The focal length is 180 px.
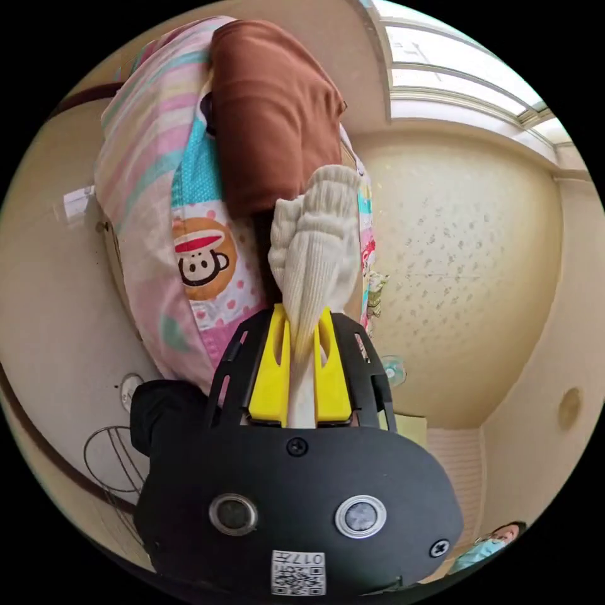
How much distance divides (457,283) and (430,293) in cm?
33.0

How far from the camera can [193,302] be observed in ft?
0.634

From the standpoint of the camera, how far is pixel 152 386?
0.295 metres

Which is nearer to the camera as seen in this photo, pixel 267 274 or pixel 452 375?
pixel 267 274

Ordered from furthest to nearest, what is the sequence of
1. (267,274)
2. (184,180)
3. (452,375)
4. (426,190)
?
(452,375)
(426,190)
(267,274)
(184,180)

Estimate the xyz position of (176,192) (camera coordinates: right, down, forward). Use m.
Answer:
(-0.132, -0.120, 0.131)

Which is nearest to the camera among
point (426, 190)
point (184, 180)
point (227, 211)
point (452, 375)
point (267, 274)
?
point (184, 180)

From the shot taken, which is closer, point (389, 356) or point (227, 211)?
point (227, 211)

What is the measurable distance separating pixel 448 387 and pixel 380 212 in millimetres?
2516

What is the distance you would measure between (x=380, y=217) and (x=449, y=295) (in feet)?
3.670

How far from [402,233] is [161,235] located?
6.339ft

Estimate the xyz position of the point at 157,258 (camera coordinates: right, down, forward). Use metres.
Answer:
(-0.177, -0.061, 0.166)

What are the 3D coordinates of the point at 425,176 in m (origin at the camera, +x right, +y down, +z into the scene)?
(1.168, -1.279, 1.185)

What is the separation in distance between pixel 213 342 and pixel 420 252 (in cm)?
195.7

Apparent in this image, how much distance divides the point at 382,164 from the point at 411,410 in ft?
11.220

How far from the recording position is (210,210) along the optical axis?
165 millimetres

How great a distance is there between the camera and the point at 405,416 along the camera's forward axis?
243.4cm

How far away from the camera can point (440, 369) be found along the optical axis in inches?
75.05

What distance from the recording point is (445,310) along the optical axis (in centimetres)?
163.1

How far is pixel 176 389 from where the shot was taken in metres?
0.312

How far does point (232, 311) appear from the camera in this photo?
0.739 ft

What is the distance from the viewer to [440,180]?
113.0 centimetres
